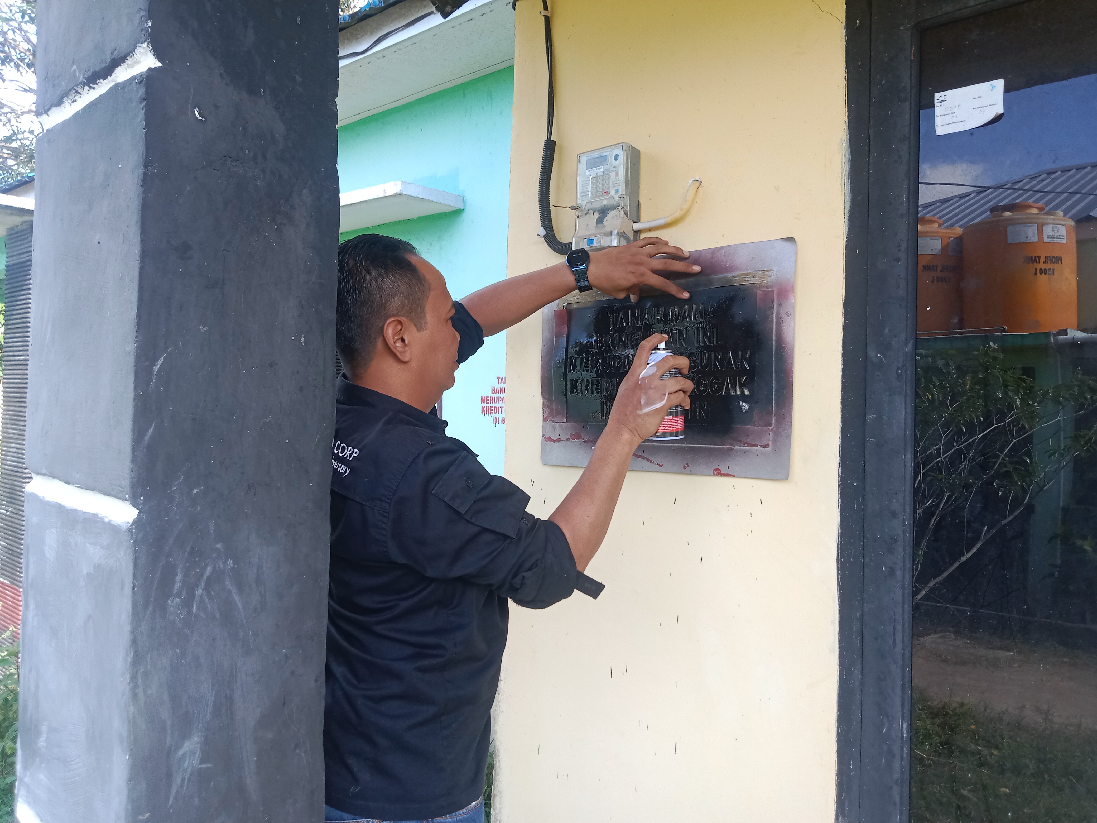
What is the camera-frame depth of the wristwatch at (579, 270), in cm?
157.0
